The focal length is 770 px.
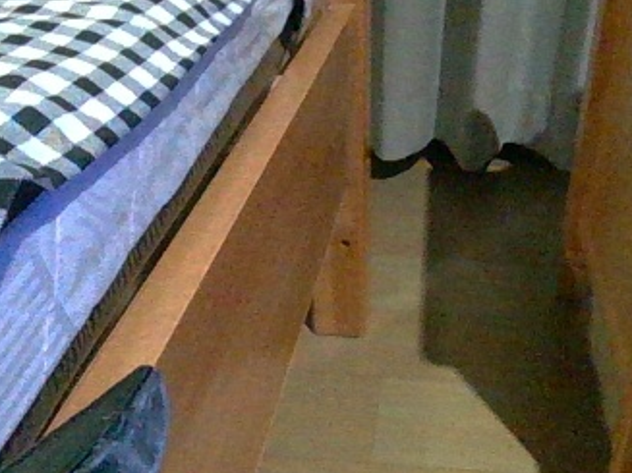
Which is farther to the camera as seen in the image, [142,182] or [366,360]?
[366,360]

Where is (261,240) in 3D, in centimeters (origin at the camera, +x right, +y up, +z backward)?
(-2.7, -0.2, -41.1)

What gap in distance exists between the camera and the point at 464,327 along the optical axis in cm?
89.5

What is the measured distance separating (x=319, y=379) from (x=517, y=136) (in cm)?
54.5

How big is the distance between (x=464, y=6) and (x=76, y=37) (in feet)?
2.81

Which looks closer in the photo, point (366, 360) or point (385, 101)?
point (366, 360)

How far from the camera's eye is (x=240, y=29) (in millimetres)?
449

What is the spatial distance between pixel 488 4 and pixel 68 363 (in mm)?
923

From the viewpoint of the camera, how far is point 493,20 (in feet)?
3.48

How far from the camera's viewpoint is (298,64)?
1.787ft

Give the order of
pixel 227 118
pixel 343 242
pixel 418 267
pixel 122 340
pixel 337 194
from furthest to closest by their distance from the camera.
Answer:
pixel 418 267 → pixel 343 242 → pixel 337 194 → pixel 227 118 → pixel 122 340

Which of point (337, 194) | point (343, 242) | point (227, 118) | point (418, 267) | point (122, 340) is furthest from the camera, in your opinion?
point (418, 267)

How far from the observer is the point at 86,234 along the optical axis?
273mm

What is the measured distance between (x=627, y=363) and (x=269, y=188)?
33.6 centimetres

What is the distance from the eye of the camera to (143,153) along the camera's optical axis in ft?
1.04

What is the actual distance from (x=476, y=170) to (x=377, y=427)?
1.920 ft

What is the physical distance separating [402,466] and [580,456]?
0.17m

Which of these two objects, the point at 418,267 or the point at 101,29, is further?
the point at 418,267

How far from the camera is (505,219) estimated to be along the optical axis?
1.12 m

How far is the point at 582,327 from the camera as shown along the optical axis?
2.916 feet

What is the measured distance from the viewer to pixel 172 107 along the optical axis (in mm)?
349

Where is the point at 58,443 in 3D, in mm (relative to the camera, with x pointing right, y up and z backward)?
(-27, -22, -86)

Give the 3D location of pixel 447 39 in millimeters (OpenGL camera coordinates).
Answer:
(194, 290, -1123)
